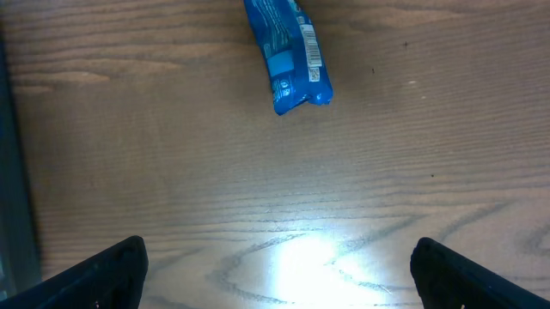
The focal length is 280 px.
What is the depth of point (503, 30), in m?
0.255
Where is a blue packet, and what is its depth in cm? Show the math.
Location: (281, 26)
Endpoints: (264, 58), (317, 43)
Span in pixels = √((317 − 264)² + (58 − 43)²) = 55 px
Actual span ≈ 4.6 cm
Depth = focal length × actual span ÷ span in pixels = 280 × 4.6 ÷ 55 = 23.4 cm
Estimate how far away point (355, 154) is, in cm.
26.9
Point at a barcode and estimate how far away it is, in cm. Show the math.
Location: (308, 33)
Endpoints: (307, 24), (315, 66)
Span in pixels = √((315 − 307)² + (66 − 24)²) = 43 px
Actual span ≈ 3.5 cm
Depth = focal length × actual span ÷ span in pixels = 280 × 3.5 ÷ 43 = 22.8 cm
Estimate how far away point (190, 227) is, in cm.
28.3
